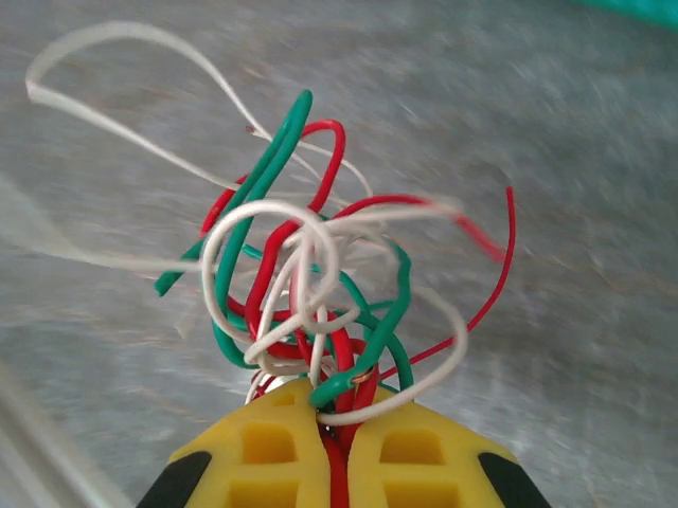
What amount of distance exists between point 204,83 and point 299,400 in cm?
21.4

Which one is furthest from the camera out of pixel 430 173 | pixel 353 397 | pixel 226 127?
pixel 226 127

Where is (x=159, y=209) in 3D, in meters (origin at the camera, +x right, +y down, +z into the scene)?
(-0.107, -0.024, 0.240)

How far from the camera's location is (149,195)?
24.5 cm

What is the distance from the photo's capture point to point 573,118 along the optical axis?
0.534 ft

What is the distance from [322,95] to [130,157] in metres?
0.13

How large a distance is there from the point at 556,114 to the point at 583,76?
0.058ft

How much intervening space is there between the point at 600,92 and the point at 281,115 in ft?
0.47

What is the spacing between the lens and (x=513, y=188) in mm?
168

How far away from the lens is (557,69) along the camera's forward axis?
0.17 m

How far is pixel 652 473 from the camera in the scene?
5.51 inches

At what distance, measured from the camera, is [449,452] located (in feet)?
0.21

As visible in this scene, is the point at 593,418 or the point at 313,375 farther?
the point at 593,418

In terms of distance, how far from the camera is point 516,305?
0.532 feet

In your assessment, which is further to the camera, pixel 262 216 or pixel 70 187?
pixel 70 187

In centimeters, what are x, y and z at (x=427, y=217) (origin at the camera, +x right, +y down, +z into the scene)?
(3.7, -1.4, 18.0)

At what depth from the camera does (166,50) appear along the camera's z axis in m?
0.25

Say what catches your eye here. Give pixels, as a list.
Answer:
- cables (307, 275)
